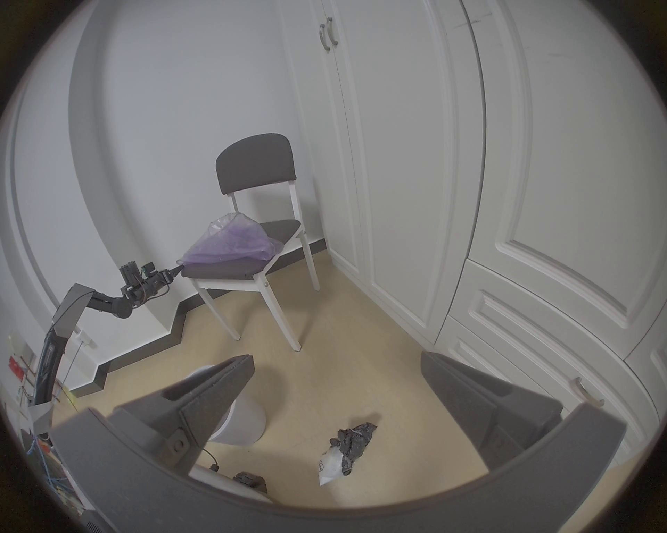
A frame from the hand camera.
The camera depth at the surface at (419, 113) is 26.9 centimetres.
Relative to the camera, the surface at (307, 178) sits at a depth of 105.9 centimetres.
Looking at the surface at (200, 216) and the surface at (307, 234), the camera sits closer to the surface at (200, 216).
From where the picture was taken, the surface at (499, 282) is about 27.2 centimetres away.
The estimated depth of the surface at (174, 321) from the camera is 82.0 centimetres.
